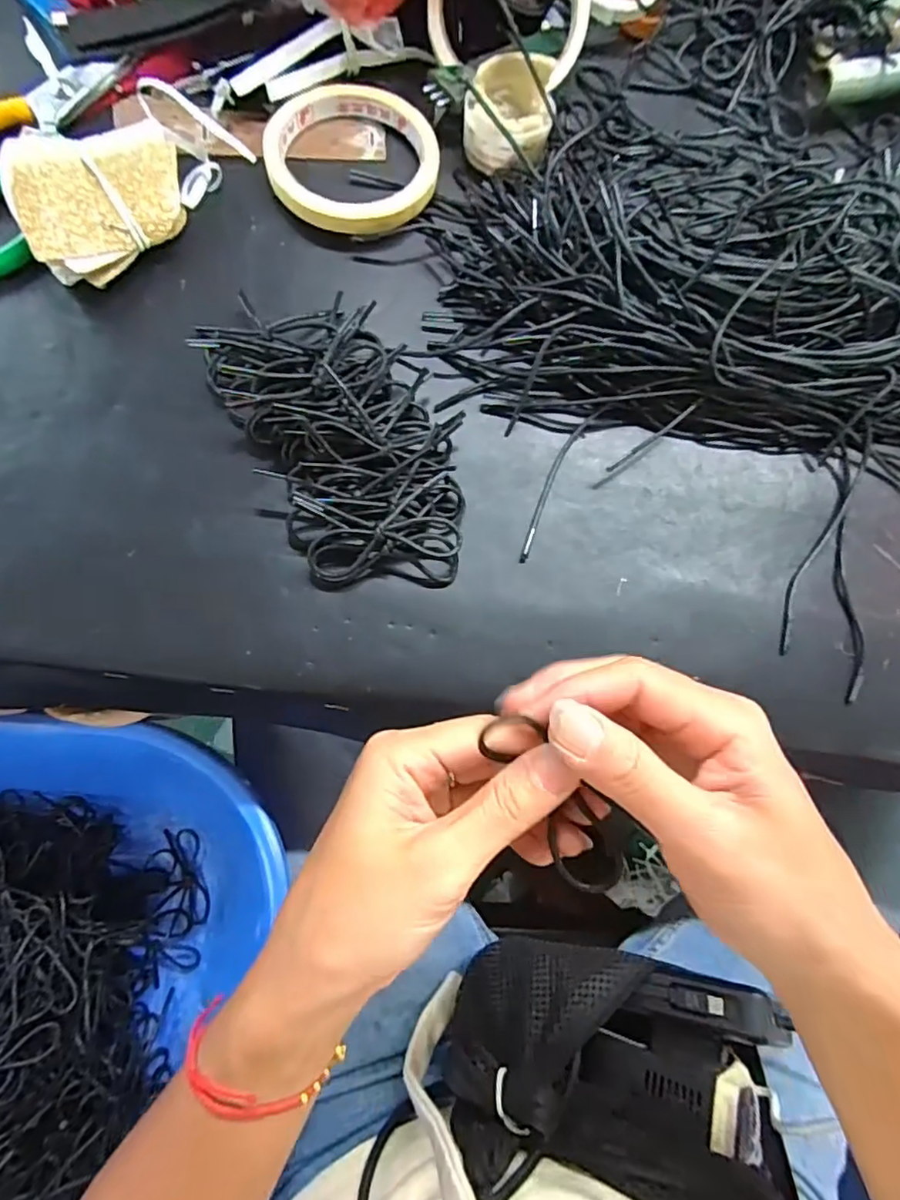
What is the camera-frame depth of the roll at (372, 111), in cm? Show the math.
Edge pixels: (262, 157), (440, 157)
Real span parallel to the image plane ≈ 9.8 cm
Span in pixels = 440 - 262 = 178 px
Focal length ≈ 580 px
Distance = focal length · real span / span in pixels = 580 · 9.8 / 178 = 31.9 cm
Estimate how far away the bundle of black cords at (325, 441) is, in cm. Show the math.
Edge pixels: (294, 316), (432, 587)
Real span parallel to the image plane ≈ 14.8 cm
Span in pixels = √((432 - 294)² + (587 - 316)²) = 304 px
Distance = focal length · real span / span in pixels = 580 · 14.8 / 304 = 28.2 cm
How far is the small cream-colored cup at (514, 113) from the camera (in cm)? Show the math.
Edge pixels: (507, 52), (507, 170)
Real span parallel to the image plane ≈ 6.6 cm
Span in pixels = 170 - 52 = 118 px
Distance = focal length · real span / span in pixels = 580 · 6.6 / 118 = 32.4 cm
